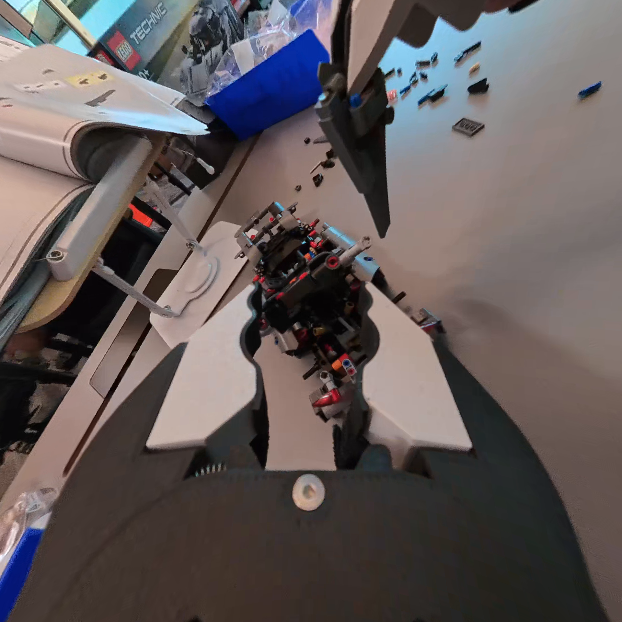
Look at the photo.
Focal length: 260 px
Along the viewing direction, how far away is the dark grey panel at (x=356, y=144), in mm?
129 millimeters or so.
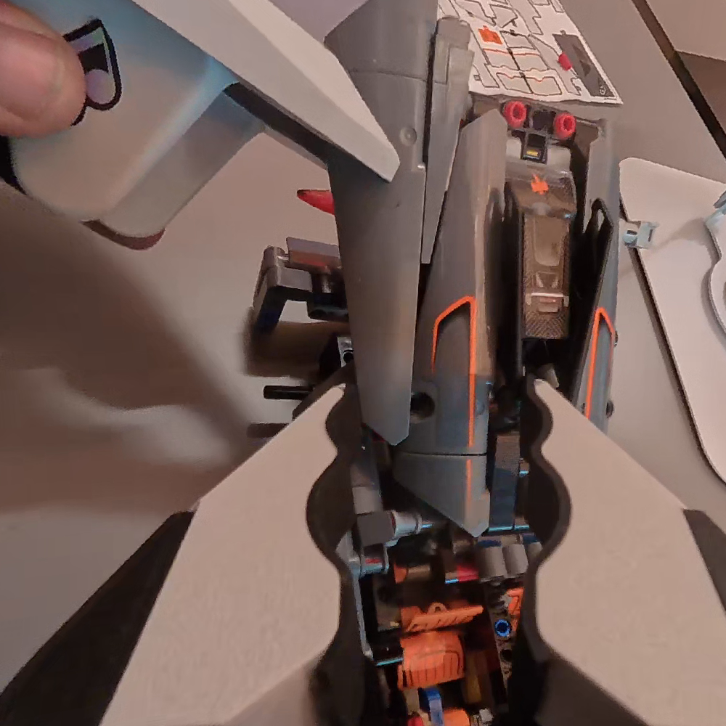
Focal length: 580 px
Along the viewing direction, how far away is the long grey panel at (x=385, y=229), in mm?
146 millimeters or so.
